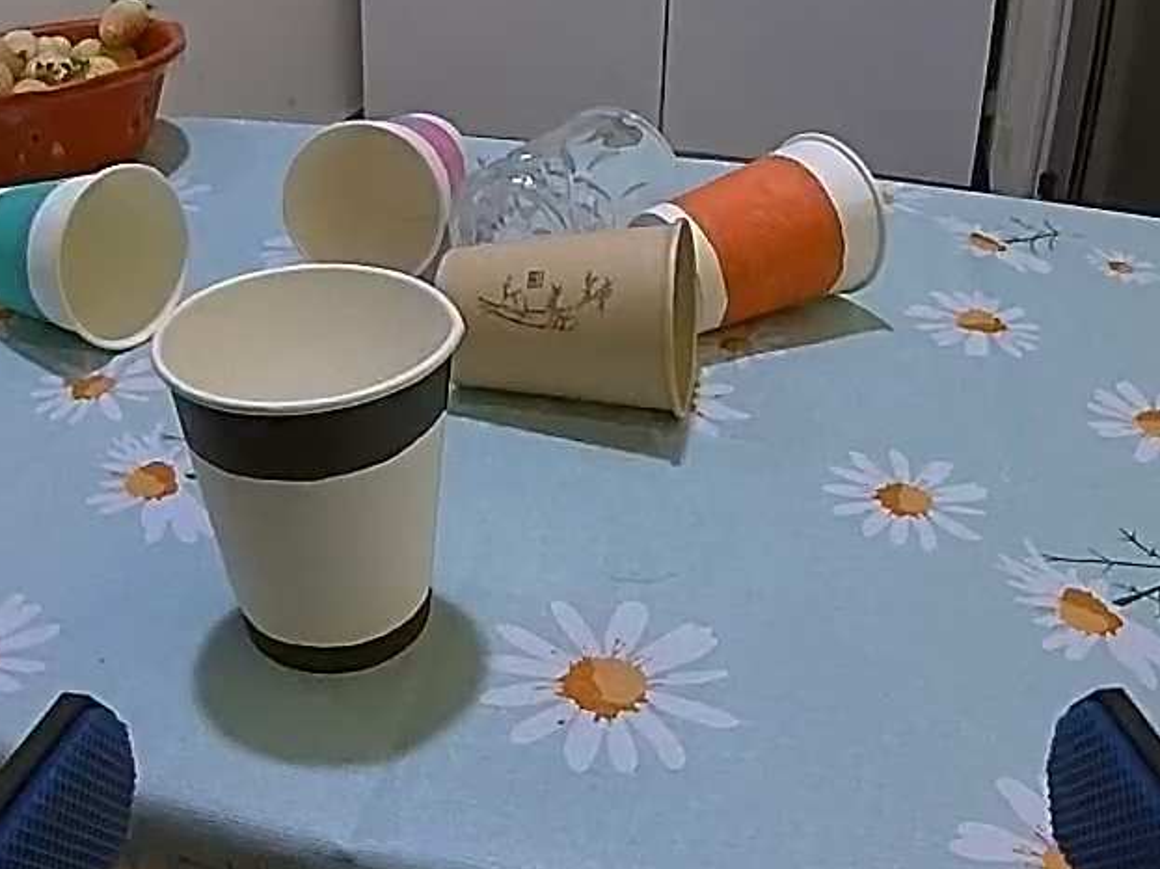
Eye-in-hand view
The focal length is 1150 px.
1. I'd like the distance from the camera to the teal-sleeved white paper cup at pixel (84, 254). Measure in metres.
0.421
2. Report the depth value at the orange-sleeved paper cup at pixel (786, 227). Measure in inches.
17.9
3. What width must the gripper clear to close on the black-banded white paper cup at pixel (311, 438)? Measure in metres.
0.061
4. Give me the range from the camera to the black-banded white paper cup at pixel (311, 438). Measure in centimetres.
25.4
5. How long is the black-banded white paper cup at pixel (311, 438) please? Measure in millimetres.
107
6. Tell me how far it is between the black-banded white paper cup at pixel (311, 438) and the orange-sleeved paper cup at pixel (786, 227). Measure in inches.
10.2
